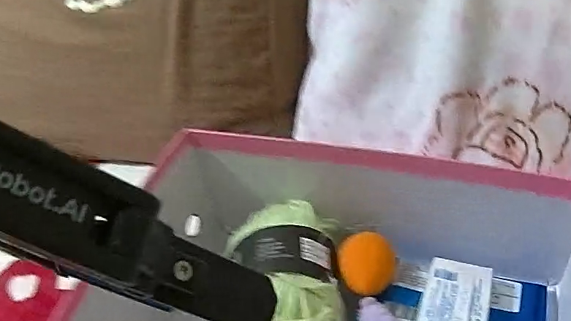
If someone blew on the brown pillow at (159, 12) from the side facing away from the middle of the photo, which way would it drift in the image, left or right?
right
If only the left half of the picture were blacked out, would the brown pillow at (159, 12) be mostly blacked out too?
yes
